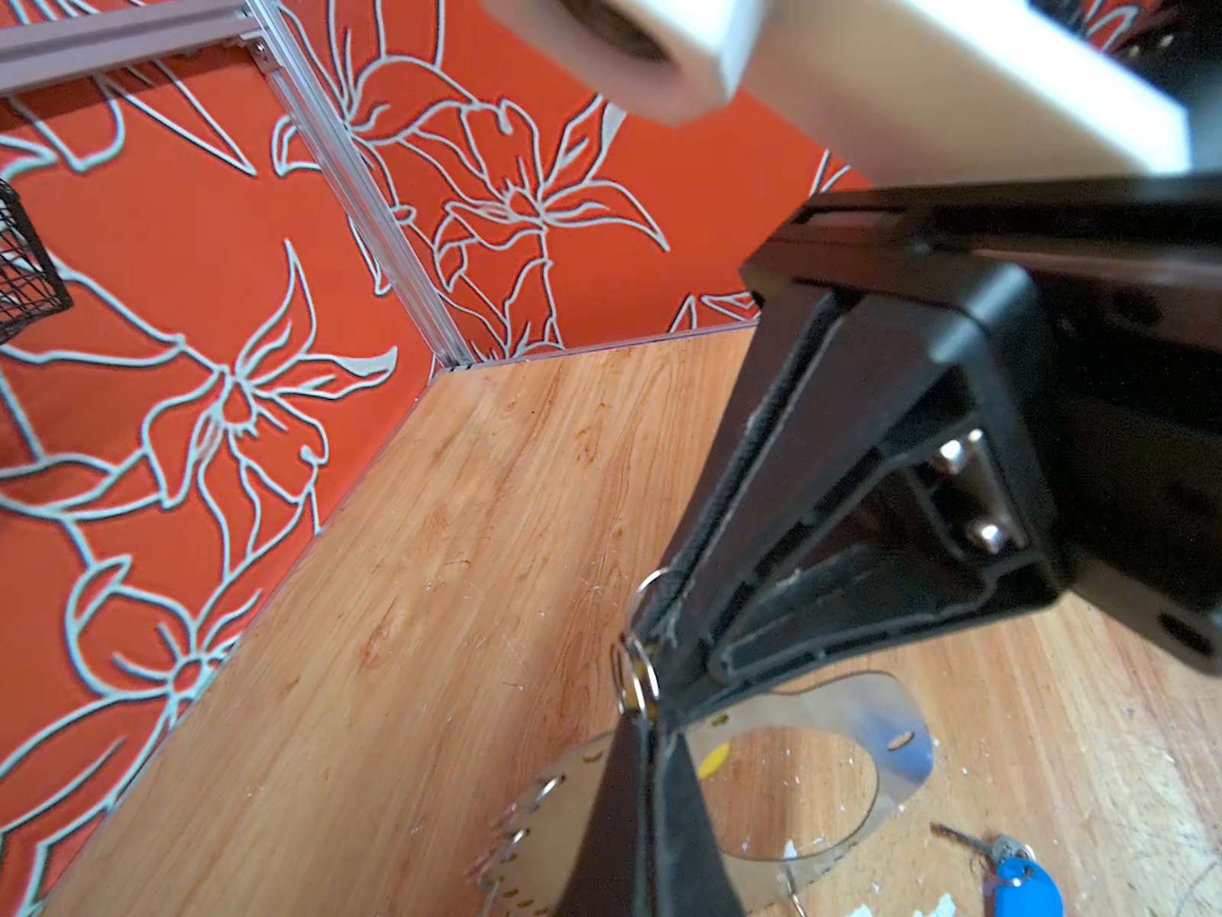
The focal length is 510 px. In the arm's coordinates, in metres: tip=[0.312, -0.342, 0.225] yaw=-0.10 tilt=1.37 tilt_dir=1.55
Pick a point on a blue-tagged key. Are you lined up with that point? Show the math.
Blue-tagged key: at (1019, 867)
Where the gripper would land if it went straight down: below the image
Gap right in the image ~ 0.095 m
Gap up in the image ~ 0.018 m
Image right, in the arm's axes = (cos(yaw), sin(yaw)) = (cos(-0.10), sin(-0.10)) = (0.995, -0.100)
Image up, in the arm's axes = (-sin(yaw), cos(yaw)) = (0.100, 0.995)
Move = gap right * image right + gap up * image up = 0.095 * (0.995, -0.100) + 0.018 * (0.100, 0.995) = (0.096, 0.008) m
Target = tip + move = (0.312, -0.342) + (0.096, 0.008) = (0.408, -0.334) m
Distance to move = sqrt(0.096**2 + 0.008**2) = 0.096 m
Lined up (within 0.02 m)? 0.096 >= 0.02, so no
